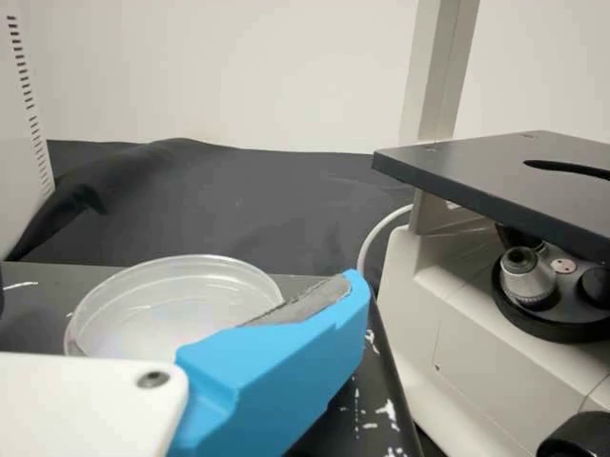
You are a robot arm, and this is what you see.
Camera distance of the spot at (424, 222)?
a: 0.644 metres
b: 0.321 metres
b
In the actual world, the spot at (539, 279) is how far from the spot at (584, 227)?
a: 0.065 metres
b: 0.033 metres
a
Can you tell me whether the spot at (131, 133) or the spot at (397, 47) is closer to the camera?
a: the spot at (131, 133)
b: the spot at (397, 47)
b
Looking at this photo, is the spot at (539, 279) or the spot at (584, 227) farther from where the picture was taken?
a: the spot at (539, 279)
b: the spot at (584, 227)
a
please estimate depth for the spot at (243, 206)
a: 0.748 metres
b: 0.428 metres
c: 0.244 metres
a
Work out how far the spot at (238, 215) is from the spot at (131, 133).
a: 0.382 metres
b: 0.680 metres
b
